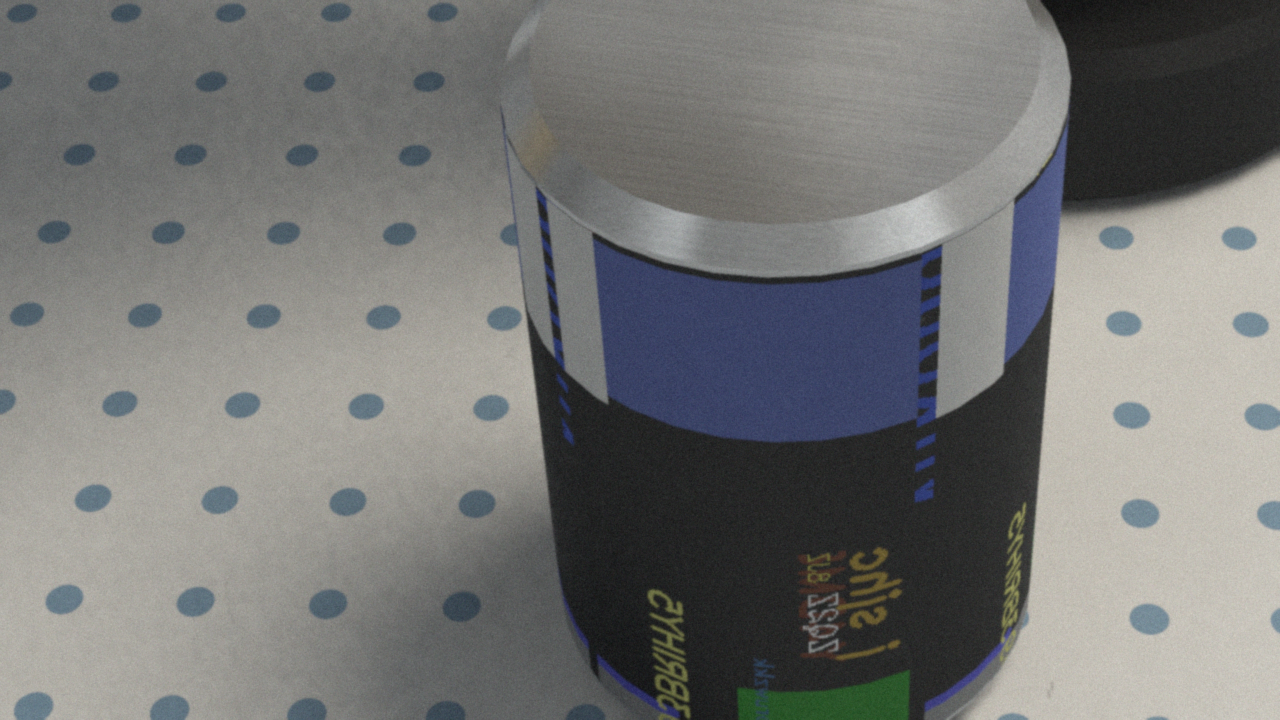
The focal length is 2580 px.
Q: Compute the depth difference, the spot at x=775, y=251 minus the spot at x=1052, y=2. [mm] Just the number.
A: -145
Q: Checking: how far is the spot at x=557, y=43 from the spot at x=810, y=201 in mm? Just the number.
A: 45
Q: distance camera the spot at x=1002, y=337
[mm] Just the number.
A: 335
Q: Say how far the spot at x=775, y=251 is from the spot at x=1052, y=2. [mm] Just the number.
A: 164
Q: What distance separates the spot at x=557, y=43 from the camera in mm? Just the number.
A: 337
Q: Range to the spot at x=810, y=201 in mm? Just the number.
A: 313
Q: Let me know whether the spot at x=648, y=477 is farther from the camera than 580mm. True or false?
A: False.
